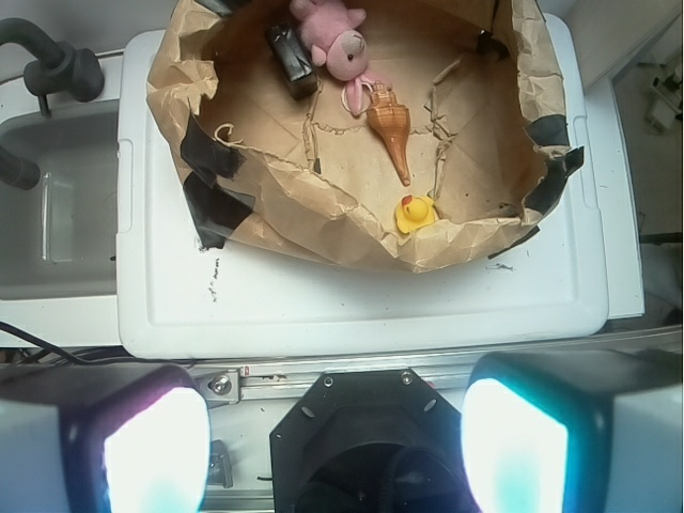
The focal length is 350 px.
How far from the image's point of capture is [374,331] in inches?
11.48

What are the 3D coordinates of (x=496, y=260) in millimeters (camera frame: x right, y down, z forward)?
(145, -2, 295)

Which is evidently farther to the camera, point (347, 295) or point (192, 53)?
point (347, 295)

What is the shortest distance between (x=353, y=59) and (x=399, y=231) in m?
0.15

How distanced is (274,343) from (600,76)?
36.0 centimetres

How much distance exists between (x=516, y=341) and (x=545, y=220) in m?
0.11

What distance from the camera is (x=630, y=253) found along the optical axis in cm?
28.9

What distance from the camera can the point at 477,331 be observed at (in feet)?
0.95

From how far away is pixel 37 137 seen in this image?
33.9cm

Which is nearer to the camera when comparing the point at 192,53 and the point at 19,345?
the point at 192,53

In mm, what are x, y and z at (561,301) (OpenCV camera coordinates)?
(200, 34, 289)

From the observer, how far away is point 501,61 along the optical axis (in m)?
0.28

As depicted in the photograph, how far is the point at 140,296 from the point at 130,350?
4.6cm

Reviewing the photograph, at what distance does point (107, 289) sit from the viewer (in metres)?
0.31

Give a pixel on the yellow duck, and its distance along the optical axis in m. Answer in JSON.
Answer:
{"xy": [417, 214], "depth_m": 0.288}

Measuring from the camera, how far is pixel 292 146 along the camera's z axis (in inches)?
12.15

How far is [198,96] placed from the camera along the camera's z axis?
0.20m
